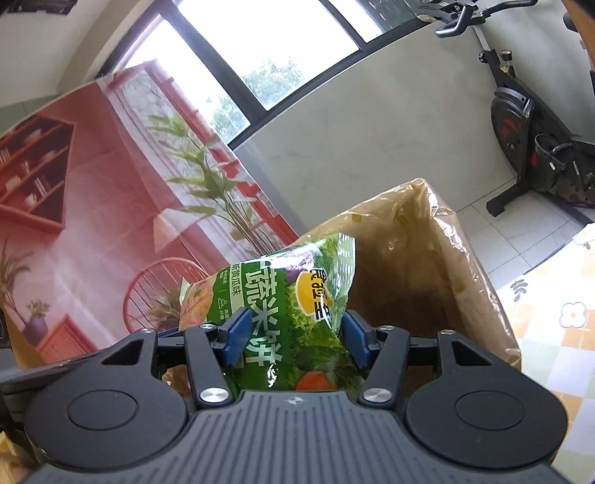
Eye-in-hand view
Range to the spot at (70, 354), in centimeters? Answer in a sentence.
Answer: The spot at (70, 354) has a depth from the camera of 67.2 centimeters.
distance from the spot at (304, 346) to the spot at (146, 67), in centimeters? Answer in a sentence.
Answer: The 3D distance between the spot at (304, 346) and the spot at (146, 67) comes to 155.2 centimeters.
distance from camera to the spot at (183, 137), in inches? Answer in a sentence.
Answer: Measured from the camera, the spot at (183, 137) is 45.0 inches away.
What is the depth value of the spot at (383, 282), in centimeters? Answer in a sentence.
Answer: In camera coordinates, the spot at (383, 282) has a depth of 27.2 centimeters.
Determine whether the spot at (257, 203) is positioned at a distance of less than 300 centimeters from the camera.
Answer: Yes.
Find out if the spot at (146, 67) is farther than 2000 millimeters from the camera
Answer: No.
